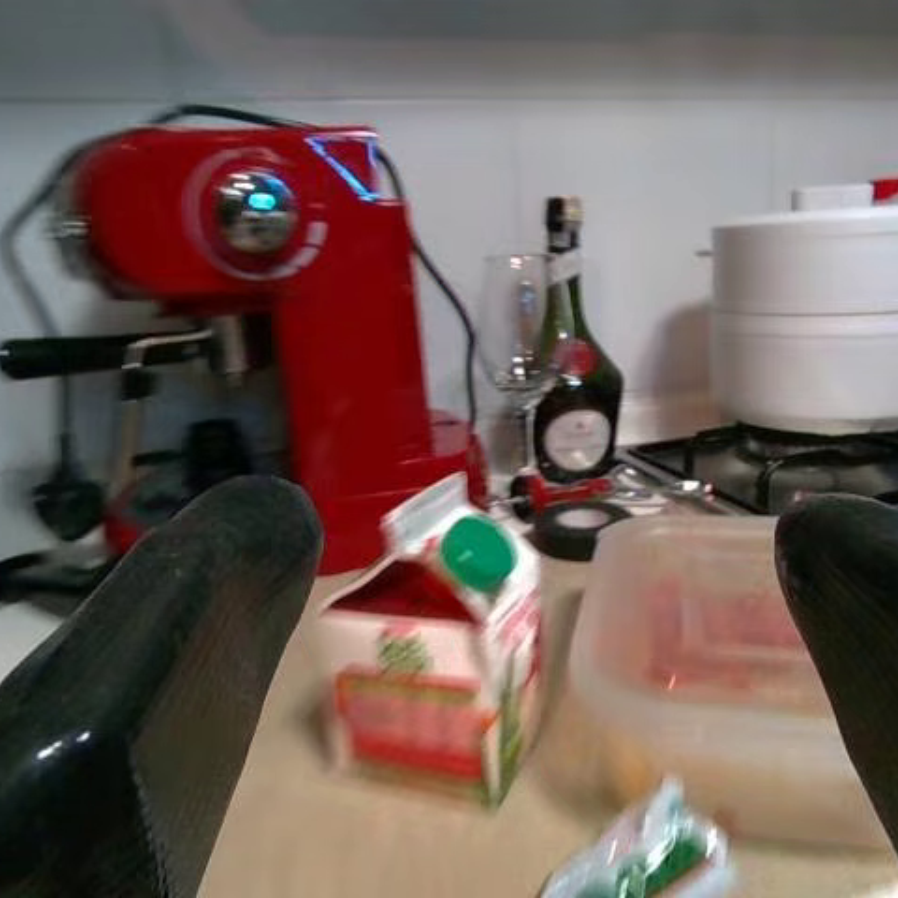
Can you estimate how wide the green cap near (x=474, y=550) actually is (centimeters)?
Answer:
2.8cm
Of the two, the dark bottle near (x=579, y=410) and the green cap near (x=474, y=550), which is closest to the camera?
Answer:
the green cap
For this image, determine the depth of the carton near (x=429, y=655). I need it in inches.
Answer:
10.7in
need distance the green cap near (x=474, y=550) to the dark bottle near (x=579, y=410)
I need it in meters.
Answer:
0.368m
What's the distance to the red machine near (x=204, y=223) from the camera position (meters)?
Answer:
0.432m
